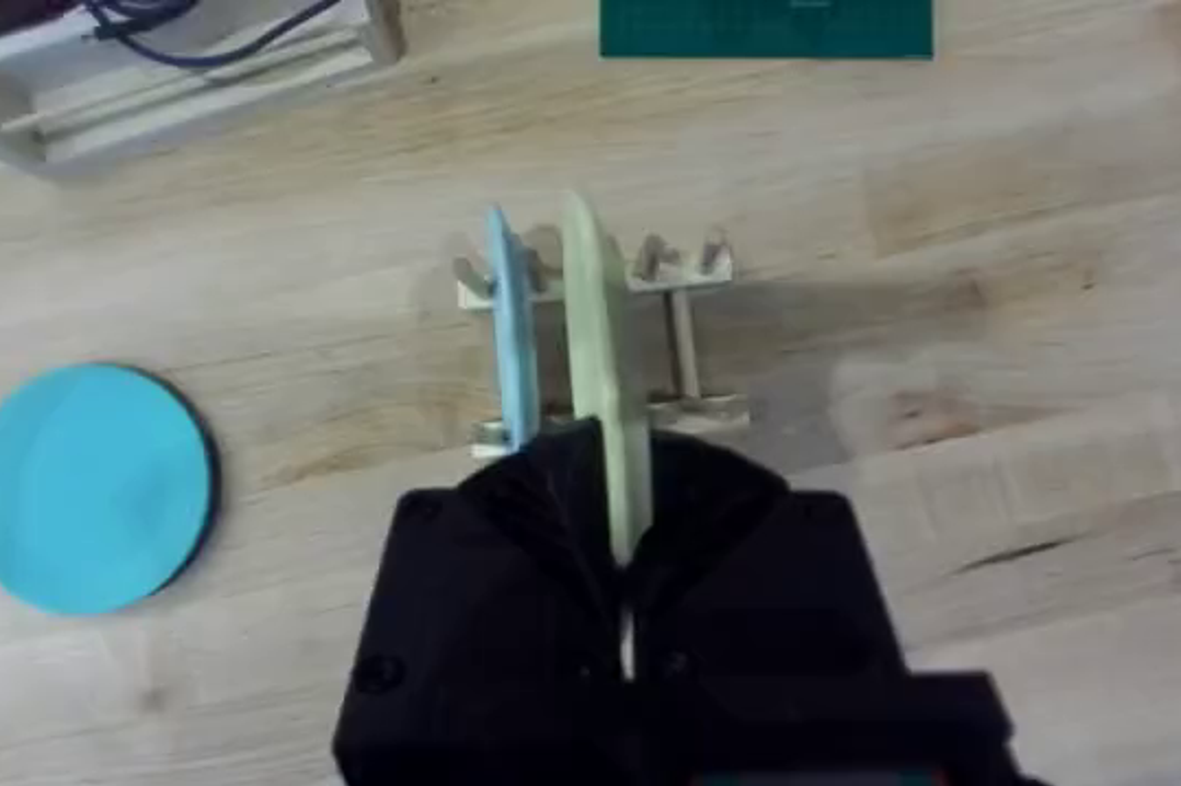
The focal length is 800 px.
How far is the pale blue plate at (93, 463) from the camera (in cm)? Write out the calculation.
Physical size ~ 11.4 cm
Opposite edges: (2, 404), (173, 574)
Size in the image = sqrt((173 - 2)**2 + (574 - 404)**2) = 241 px
Depth = focal length * physical size / size in the image = 800 * 11.4 / 241 = 37.8 cm
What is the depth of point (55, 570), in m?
0.369
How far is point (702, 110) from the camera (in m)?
0.386
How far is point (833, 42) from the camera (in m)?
0.387
